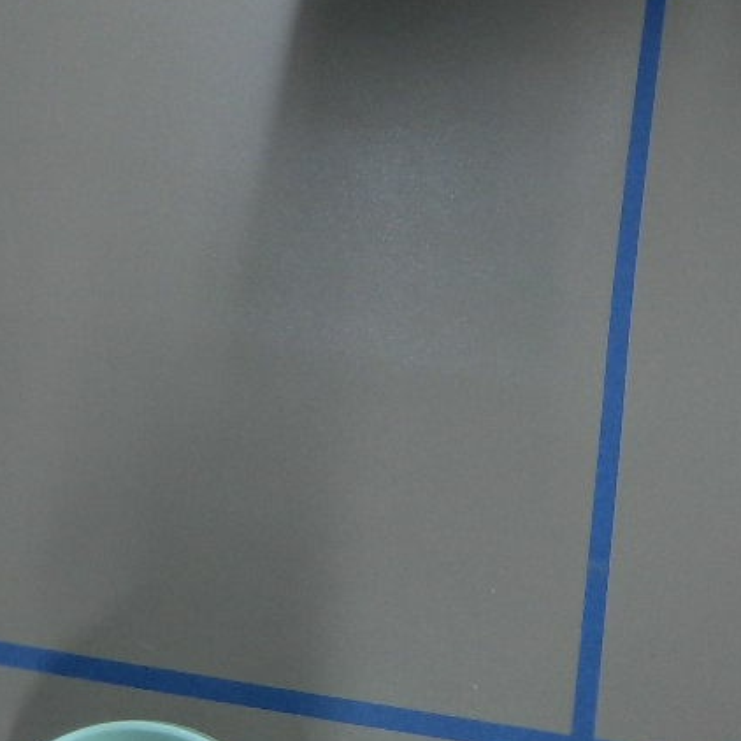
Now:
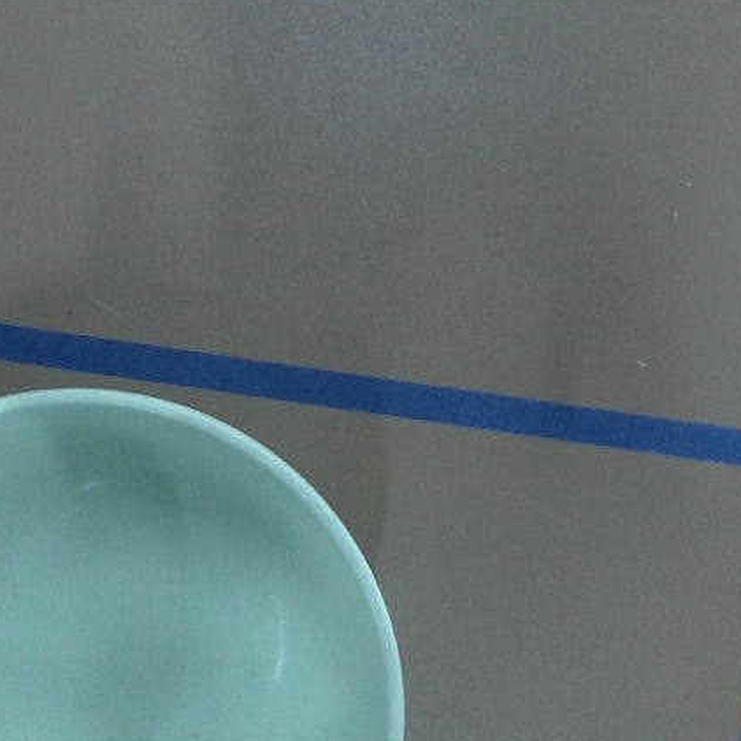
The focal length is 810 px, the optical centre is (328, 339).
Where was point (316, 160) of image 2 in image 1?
[276, 554]
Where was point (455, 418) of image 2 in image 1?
[359, 721]
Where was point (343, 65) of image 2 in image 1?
[292, 497]
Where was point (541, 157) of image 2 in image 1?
[410, 553]
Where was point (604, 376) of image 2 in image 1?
[452, 693]
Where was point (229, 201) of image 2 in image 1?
[223, 579]
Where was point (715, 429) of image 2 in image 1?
[522, 729]
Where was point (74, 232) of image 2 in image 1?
[130, 598]
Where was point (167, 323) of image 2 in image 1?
[183, 656]
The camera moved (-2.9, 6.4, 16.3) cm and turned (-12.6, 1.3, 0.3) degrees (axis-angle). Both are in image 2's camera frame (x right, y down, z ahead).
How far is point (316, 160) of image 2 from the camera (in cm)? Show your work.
Same point in image 1: (276, 554)
Lens distortion: small
Corrected for the turn = (276, 554) rotated by (12.6, -1.3, -0.3) degrees = (260, 372)
Parallax in y = 372 - 160 = 212 px
Pixels from centre = 372 - 339 = 33 px
Depth = (focal length · move down - pixels from centre · move ahead) / parallax = (810 · 6.4 - 33 · 16.3) / 212 = (5184 - 537.9) / 212 = 4646.1 / 212 = 21.9 cm
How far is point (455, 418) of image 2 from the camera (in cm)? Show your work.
Same point in image 1: (359, 721)
Lens distortion: small
Corrected for the turn = (359, 721) rotated by (12.6, -1.3, -0.3) degrees = (340, 521)
Parallax in x = 340 - 455 = -115 px
Pixels from centre = 340 - 328 = 12 px
Depth = (focal length · move right - pixels from centre · move ahead) / parallax = (810 · (-2.9) - 12 · 16.3) / (-115) = (-2349 - 195.6) / (-115) = -2544.6 / (-115) = 22.1 cm
